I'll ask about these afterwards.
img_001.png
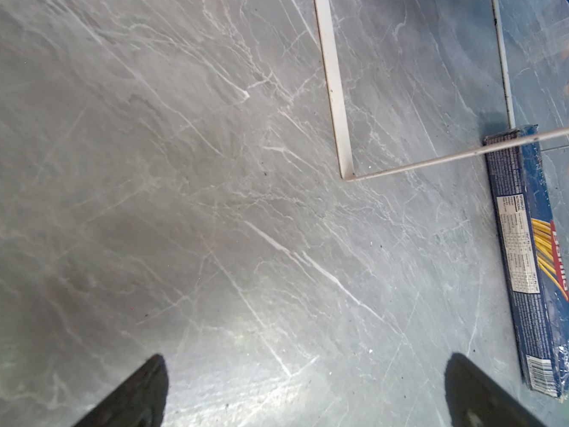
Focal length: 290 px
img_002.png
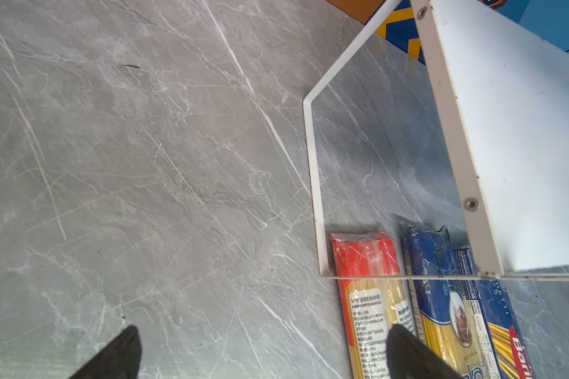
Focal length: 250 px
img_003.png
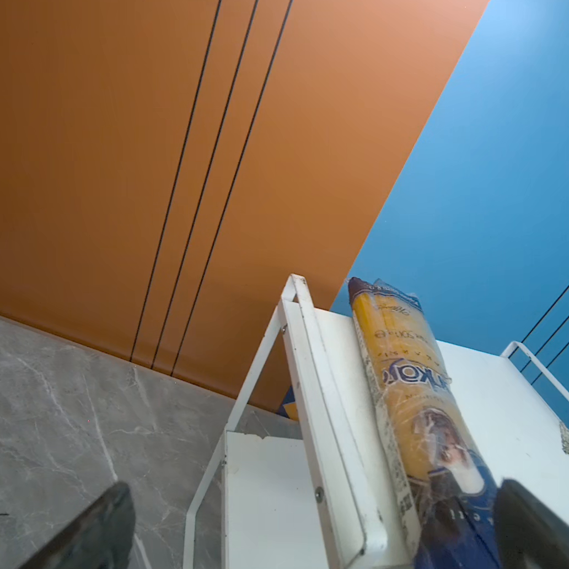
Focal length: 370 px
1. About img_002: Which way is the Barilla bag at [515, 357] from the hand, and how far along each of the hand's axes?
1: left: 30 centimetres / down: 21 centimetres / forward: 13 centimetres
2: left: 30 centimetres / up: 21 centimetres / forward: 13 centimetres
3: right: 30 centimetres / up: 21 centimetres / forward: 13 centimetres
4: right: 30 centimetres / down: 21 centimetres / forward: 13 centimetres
4
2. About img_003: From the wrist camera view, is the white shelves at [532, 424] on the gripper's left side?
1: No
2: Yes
1
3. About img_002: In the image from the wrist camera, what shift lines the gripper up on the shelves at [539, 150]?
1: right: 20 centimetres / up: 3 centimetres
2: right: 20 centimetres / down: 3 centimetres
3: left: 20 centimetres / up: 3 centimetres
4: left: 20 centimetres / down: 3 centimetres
1
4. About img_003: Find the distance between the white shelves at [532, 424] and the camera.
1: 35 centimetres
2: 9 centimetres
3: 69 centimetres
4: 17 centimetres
1
